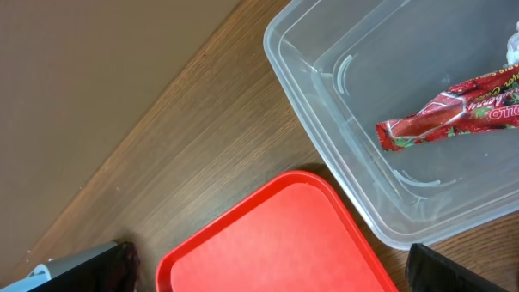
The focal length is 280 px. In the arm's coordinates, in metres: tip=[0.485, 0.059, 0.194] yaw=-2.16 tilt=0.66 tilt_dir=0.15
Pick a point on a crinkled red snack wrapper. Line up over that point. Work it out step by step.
Crinkled red snack wrapper: pixel (468, 108)
Spot straight below the gripper: (368, 198)
Gap right in the picture ≈ 0.081 m
Gap up in the picture ≈ 0.077 m
Picture right, in the arm's axes = (cos(yaw), sin(yaw)) = (cos(-2.16), sin(-2.16)) = (-0.556, -0.831)
Picture up, in the arm's axes = (-sin(yaw), cos(yaw)) = (0.831, -0.556)
Move = gap right · picture right + gap up · picture up = 0.081 · (-0.556, -0.831) + 0.077 · (0.831, -0.556) = (0.019, -0.110) m
New position = tip + move = (0.485, 0.059) + (0.019, -0.110) = (0.504, -0.051) m
Distance to move = √(0.019² + (-0.110)²) = 0.112 m
Lined up before the move (within 0.02 m)? 0.112 ≥ 0.02, so no
